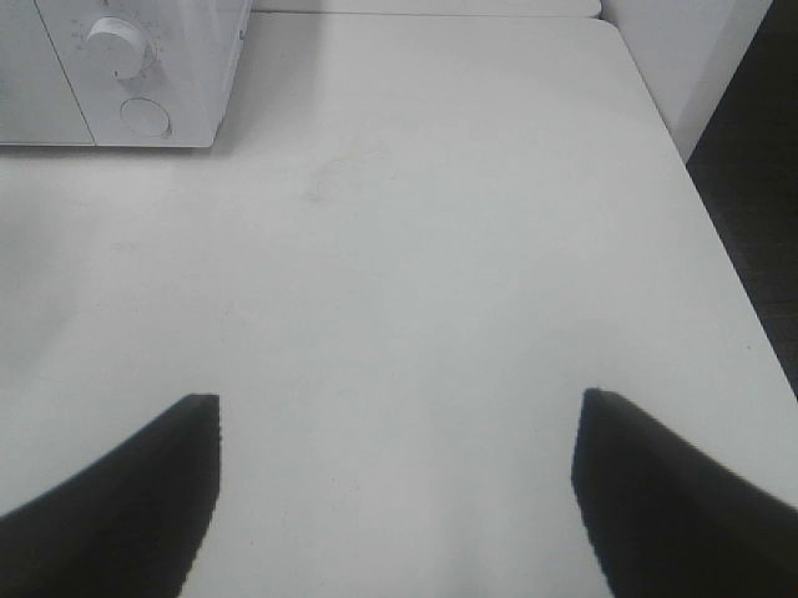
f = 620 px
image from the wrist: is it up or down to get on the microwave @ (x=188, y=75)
For the fingers to point right at the microwave @ (x=188, y=75), the wrist-cam view says move up.
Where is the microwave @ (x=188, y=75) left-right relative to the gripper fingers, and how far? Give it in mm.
In the left-right direction, the microwave @ (x=188, y=75) is displaced from the claw by 142 mm to the left.
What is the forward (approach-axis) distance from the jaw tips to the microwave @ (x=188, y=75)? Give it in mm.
The remaining forward travel before the fingers are even with the microwave @ (x=188, y=75) is 369 mm.
